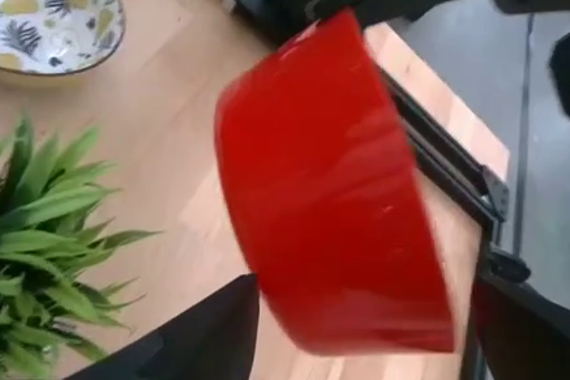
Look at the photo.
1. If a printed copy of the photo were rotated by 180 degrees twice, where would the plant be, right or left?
left
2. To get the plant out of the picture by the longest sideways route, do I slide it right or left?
right
